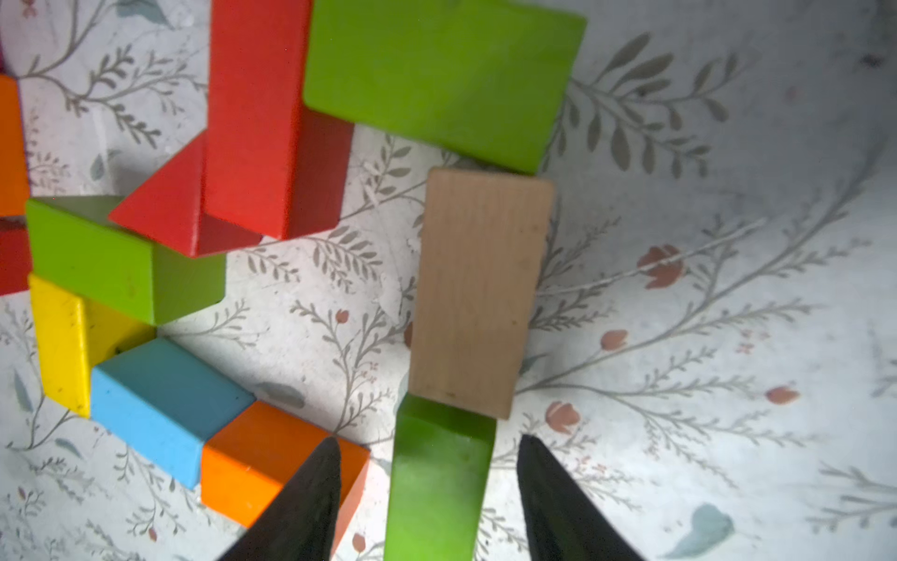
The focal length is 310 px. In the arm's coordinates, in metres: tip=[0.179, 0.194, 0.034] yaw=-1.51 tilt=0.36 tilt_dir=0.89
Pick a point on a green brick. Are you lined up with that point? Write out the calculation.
Green brick: pixel (437, 485)
Where the gripper would land: (436, 454)
Offset right in the picture ≈ 0.000 m
Offset up in the picture ≈ -0.010 m
Picture right, in the arm's axes = (cos(yaw), sin(yaw)) = (cos(-1.51), sin(-1.51)) = (0.061, -0.998)
Picture up, in the arm's axes = (-sin(yaw), cos(yaw)) = (0.998, 0.061)
Move = offset right * picture right + offset up * picture up = 0.000 * (0.061, -0.998) + (-0.010) * (0.998, 0.061) = (-0.010, -0.001) m
New position = tip + move = (0.179, 0.194) + (-0.010, -0.001) = (0.169, 0.193) m
Distance to move = sqrt((-0.010)^2 + (-0.001)^2) = 0.010 m
Lined up (within 0.02 m)? 0.010 < 0.02, so yes
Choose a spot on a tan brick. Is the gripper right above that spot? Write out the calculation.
Tan brick: pixel (475, 291)
Where the gripper would land: (436, 454)
Offset right in the picture ≈ 0.010 m
Offset up in the picture ≈ 0.048 m
Picture right, in the arm's axes = (cos(yaw), sin(yaw)) = (cos(-1.51), sin(-1.51)) = (0.061, -0.998)
Picture up, in the arm's axes = (-sin(yaw), cos(yaw)) = (0.998, 0.061)
Move = offset right * picture right + offset up * picture up = 0.010 * (0.061, -0.998) + 0.048 * (0.998, 0.061) = (0.049, -0.007) m
New position = tip + move = (0.179, 0.194) + (0.049, -0.007) = (0.228, 0.187) m
Distance to move = sqrt(0.049^2 + (-0.007)^2) = 0.049 m
Lined up (within 0.02 m)? 0.049 >= 0.02, so no
